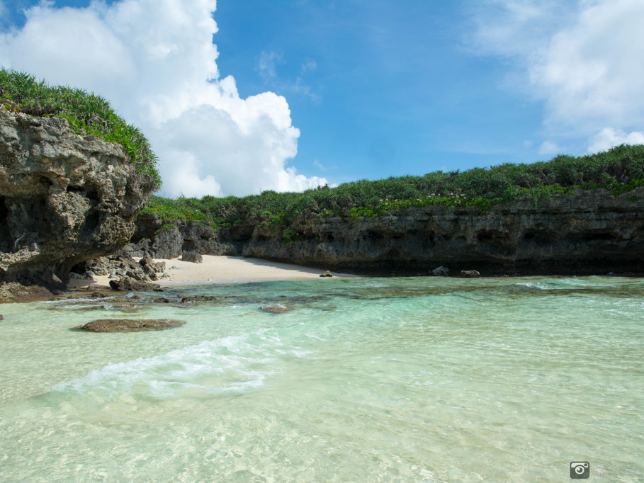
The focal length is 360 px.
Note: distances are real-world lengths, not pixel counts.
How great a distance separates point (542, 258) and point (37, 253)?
25.2 metres

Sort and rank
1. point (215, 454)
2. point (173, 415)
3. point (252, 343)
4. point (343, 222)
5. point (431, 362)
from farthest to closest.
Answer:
point (343, 222) > point (252, 343) > point (431, 362) > point (173, 415) > point (215, 454)

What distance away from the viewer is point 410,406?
3.16 m

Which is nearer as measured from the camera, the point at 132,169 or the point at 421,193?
the point at 132,169

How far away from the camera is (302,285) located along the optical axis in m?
17.7

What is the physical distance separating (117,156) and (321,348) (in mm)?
10501

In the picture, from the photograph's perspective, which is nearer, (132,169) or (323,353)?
(323,353)

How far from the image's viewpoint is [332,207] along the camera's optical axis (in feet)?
87.5

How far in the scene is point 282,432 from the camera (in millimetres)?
2715

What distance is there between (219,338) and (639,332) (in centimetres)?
684

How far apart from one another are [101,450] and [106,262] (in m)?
18.3

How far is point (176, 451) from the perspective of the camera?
7.93 ft

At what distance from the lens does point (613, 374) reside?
394cm

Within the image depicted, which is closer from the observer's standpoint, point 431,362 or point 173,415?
point 173,415

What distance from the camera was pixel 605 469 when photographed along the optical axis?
2.21 meters

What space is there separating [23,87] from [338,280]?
53.6ft

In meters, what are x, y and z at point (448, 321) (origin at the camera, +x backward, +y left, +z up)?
(-7.61, -2.63, -1.66)

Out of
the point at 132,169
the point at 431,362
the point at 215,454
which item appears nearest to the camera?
the point at 215,454

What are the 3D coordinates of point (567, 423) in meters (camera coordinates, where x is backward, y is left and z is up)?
(-2.81, -1.86, -1.38)

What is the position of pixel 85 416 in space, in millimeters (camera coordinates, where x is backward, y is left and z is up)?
(-2935, 1997, -1472)

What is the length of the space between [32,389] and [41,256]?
33.5ft

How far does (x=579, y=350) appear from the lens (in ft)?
16.4

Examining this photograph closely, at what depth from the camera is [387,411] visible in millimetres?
3064
